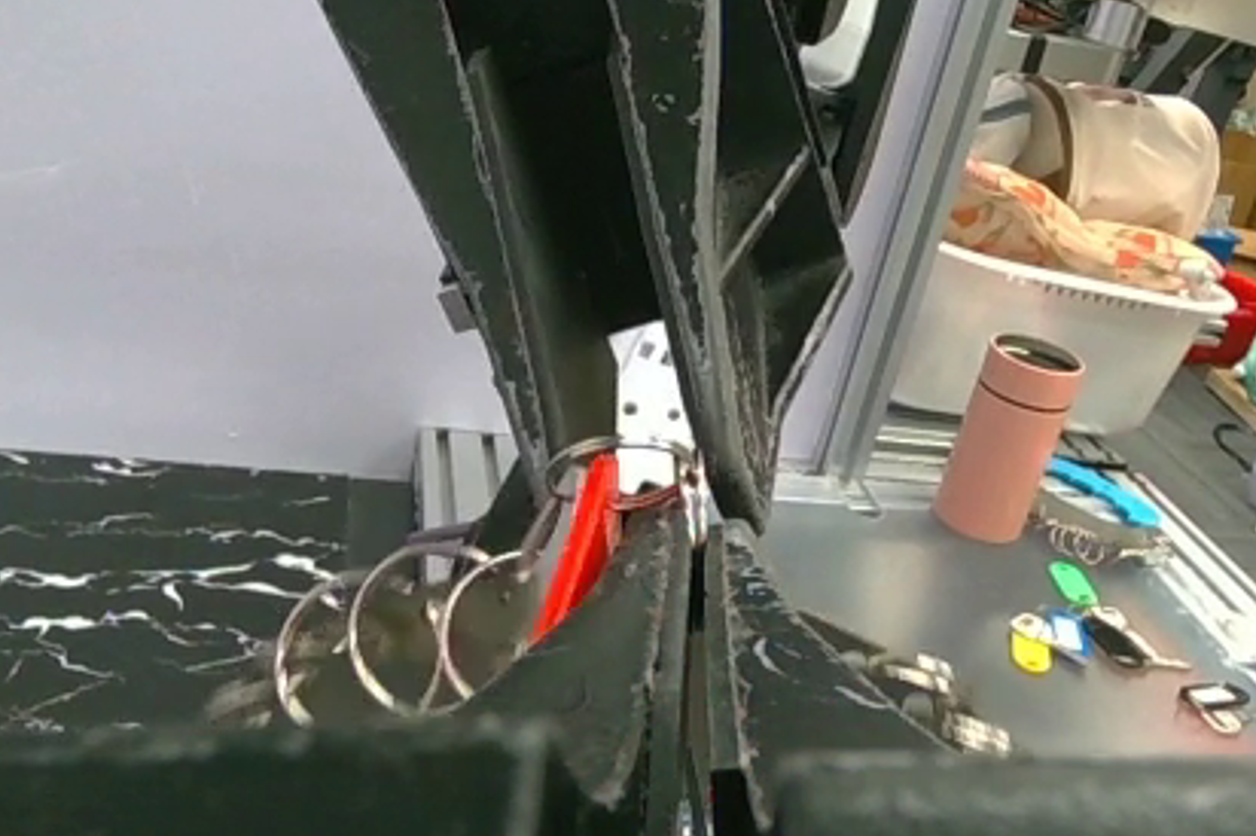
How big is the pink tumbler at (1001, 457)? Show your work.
Real size ≈ 14.3 cm
Endpoints: (973, 538), (1041, 342)
Size in pixels = sqrt((1041 - 973)^2 + (538 - 342)^2) = 207 px
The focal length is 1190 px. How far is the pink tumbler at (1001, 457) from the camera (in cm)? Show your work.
Distance = focal length * real size / size in pixels = 1190 * 14.3 / 207 = 82.2 cm
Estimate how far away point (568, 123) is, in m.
0.19
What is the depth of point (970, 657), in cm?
69.2
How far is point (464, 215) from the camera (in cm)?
17.3
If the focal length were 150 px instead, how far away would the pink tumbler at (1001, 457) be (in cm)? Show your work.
Distance = focal length * real size / size in pixels = 150 * 14.3 / 207 = 10.4 cm
